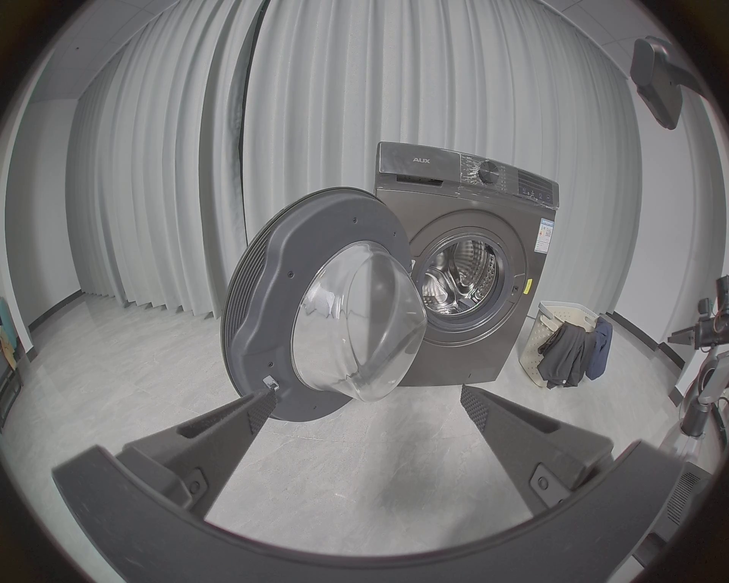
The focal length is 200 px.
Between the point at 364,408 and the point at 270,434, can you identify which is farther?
the point at 364,408

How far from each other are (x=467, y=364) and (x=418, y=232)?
54.4 cm

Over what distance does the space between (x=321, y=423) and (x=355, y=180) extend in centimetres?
107.9

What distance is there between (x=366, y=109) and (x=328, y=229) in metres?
0.941

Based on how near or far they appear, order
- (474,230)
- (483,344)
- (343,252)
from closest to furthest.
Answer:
(343,252), (474,230), (483,344)

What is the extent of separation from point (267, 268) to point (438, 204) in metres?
0.445

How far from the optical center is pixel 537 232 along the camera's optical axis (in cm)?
47.9

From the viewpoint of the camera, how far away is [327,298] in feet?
0.838

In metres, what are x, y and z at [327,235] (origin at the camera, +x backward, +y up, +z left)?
(-0.254, 0.073, 0.049)

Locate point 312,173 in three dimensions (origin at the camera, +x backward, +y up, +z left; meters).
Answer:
(-0.916, 0.610, 0.267)

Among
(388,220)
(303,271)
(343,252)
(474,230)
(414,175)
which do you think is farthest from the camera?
(474,230)

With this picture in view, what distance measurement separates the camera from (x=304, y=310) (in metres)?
0.255

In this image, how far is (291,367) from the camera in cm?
26.7

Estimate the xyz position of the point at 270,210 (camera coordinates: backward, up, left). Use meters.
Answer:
(-0.989, 0.446, 0.519)

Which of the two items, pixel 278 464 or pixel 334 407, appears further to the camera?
pixel 278 464

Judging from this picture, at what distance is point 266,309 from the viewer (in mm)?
219

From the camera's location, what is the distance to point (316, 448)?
512mm

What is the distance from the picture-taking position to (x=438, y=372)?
0.710 m

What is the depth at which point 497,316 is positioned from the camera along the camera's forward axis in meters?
0.604

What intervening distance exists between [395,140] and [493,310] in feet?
2.954

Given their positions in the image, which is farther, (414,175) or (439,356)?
(439,356)

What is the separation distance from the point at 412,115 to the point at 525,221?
2.528 ft

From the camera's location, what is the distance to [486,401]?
75 millimetres
